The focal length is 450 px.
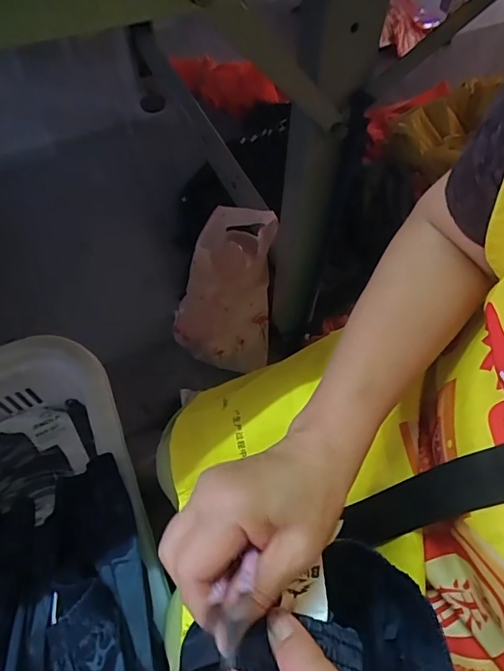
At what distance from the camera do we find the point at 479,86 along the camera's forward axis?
53.26 inches

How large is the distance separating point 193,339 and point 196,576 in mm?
730

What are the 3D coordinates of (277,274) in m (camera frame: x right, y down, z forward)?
(0.049, -0.119, 0.872)

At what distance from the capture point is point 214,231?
0.843 metres

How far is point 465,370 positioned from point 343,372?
0.103m

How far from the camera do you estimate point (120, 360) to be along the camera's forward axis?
981mm

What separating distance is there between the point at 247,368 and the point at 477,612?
69.4 centimetres

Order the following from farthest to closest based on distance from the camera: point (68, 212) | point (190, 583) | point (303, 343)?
1. point (68, 212)
2. point (303, 343)
3. point (190, 583)

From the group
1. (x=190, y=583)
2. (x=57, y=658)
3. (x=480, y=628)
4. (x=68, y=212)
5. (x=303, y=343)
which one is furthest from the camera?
(x=68, y=212)

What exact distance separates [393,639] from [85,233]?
4.643ft

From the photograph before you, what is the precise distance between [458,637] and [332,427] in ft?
0.595

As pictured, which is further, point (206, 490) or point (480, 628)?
point (480, 628)

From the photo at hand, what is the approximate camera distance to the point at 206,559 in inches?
8.14

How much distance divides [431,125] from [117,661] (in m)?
1.402

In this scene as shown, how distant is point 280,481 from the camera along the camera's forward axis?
0.230m

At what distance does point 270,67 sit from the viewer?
0.448m

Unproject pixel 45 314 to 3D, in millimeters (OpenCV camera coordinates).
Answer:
(-769, -78, 1670)

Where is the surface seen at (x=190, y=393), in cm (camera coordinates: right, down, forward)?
(-12.9, 12.3, 94.4)

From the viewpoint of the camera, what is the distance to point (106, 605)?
372 millimetres

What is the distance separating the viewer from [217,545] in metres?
0.209

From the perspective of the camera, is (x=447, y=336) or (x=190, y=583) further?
(x=447, y=336)

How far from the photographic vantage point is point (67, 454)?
63.0 cm

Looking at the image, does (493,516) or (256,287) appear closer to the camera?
(493,516)
